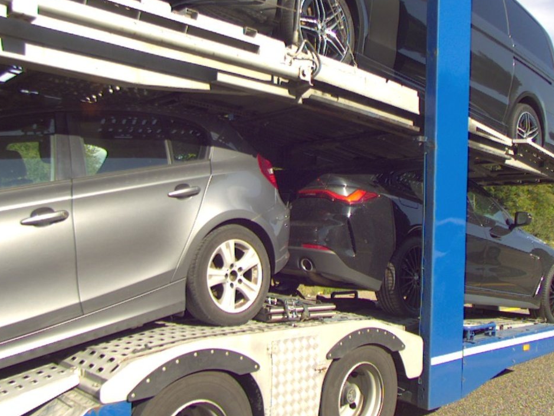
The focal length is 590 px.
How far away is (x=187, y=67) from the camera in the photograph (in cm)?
313

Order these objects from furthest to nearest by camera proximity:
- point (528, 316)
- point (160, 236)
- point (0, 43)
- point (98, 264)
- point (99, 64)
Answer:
point (528, 316) → point (160, 236) → point (98, 264) → point (99, 64) → point (0, 43)

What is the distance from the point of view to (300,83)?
12.1 ft

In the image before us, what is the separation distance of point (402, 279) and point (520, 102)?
269cm

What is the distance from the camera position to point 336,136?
6.09m

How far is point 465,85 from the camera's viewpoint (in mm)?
4724

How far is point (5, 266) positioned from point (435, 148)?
3.17 meters

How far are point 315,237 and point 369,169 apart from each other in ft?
2.45

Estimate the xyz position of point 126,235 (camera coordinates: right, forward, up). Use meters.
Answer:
(-0.80, 3.08, -0.14)

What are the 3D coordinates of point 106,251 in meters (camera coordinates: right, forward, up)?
(-0.89, 3.01, -0.22)

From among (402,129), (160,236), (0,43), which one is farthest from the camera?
(402,129)

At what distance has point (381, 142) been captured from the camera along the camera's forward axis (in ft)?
20.6

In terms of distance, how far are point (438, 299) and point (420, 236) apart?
2.06 feet

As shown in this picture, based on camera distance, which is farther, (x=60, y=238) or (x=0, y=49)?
(x=60, y=238)

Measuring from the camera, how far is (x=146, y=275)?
10.4 feet

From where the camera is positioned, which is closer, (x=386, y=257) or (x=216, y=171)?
(x=216, y=171)

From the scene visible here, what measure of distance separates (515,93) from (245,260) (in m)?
3.77

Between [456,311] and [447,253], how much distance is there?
2285 millimetres

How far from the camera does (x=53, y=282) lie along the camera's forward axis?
282cm

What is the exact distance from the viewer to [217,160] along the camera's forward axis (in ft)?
11.9

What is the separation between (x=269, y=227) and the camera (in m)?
4.03

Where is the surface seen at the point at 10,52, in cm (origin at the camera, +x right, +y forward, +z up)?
(-117, 254, 66)
